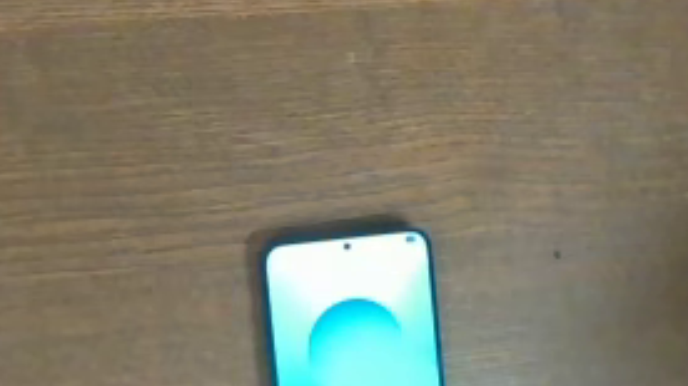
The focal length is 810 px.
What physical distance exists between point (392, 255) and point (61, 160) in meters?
0.148

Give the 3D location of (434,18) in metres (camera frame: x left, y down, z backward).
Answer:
(-0.041, -0.080, -0.379)

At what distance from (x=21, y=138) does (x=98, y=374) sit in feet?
0.345

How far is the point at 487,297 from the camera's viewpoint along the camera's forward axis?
14.97 inches

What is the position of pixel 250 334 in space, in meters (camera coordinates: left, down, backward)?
(0.041, 0.062, -0.352)

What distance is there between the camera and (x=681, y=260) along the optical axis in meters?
0.407

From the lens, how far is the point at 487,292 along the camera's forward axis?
14.97 inches

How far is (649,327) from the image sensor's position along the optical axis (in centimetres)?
40.1

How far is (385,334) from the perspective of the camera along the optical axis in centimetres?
35.7

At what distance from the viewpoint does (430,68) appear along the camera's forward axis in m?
0.378

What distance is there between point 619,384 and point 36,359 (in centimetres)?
26.9

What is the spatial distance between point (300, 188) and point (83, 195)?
0.094 meters

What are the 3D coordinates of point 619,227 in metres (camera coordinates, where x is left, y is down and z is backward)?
(-0.131, 0.017, -0.399)

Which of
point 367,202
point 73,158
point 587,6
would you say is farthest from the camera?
point 587,6

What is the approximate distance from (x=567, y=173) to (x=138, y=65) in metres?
0.205

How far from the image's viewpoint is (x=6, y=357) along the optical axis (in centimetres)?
32.5

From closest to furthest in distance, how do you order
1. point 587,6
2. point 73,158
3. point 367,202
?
point 73,158 → point 367,202 → point 587,6

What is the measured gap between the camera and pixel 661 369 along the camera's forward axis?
0.402 metres

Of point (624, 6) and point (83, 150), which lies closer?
point (83, 150)

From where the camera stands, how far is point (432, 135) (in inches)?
14.83

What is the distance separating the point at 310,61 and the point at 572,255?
0.154 metres

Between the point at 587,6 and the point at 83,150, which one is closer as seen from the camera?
the point at 83,150
